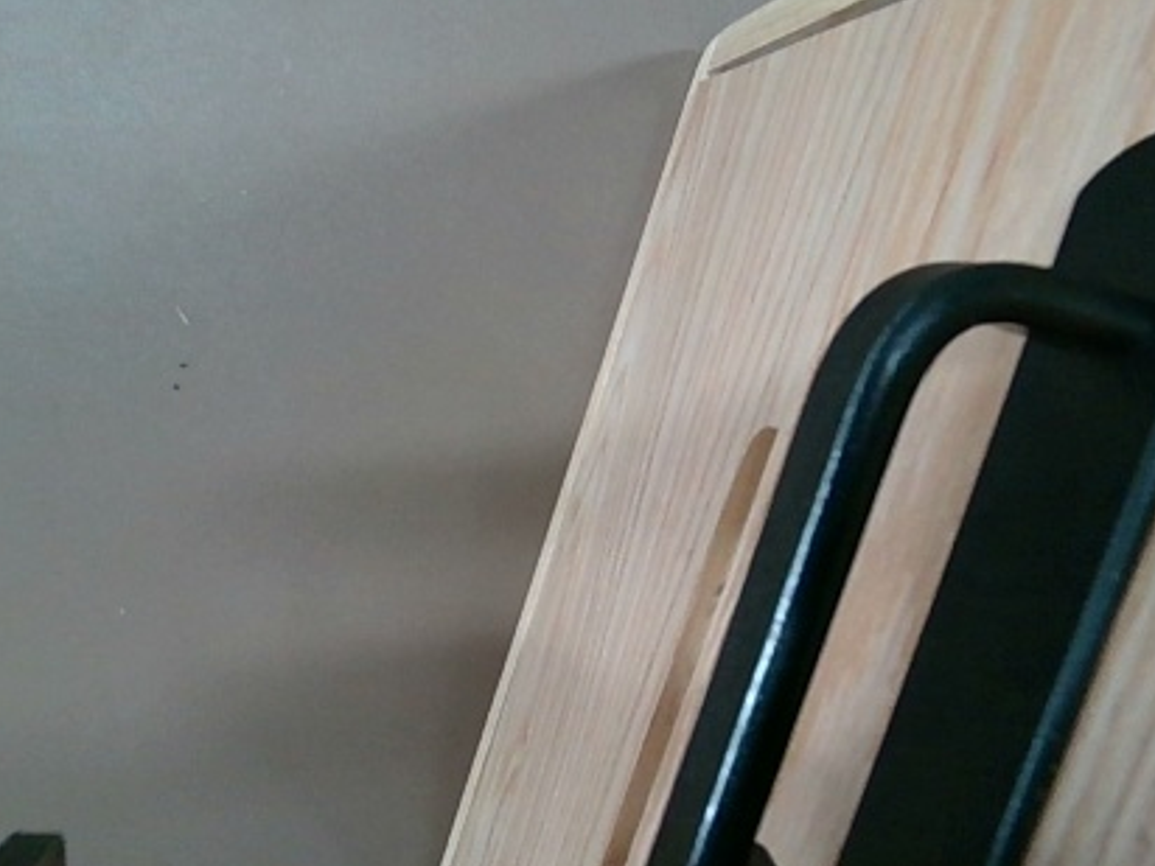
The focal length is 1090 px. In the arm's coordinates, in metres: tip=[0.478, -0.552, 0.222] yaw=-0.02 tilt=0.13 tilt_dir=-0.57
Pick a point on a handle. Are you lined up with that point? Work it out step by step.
Handle: at (786, 606)
Going straight down, the gripper lands at: (345, 459)
Error right in the picture ≈ 0.043 m
Error up in the picture ≈ 0.045 m (as if seen from straight overhead; perspective puts the point's pixel below the landing spot)
Picture right, in the arm's axes = (cos(yaw), sin(yaw)) = (cos(-0.02), sin(-0.02)) = (1.000, -0.020)
Picture up, in the arm's axes = (-sin(yaw), cos(yaw)) = (0.020, 1.000)
Move = error right × picture right + error up × picture up = 0.043 × (1.000, -0.020) + 0.045 × (0.020, 1.000) = (0.044, 0.044) m
Goal = tip + move = (0.478, -0.552) + (0.044, 0.044) = (0.522, -0.508) m
Distance to move = √(0.044² + 0.044²) = 0.062 m
Lined up (within 0.02 m)? 0.062 ≥ 0.02, so no
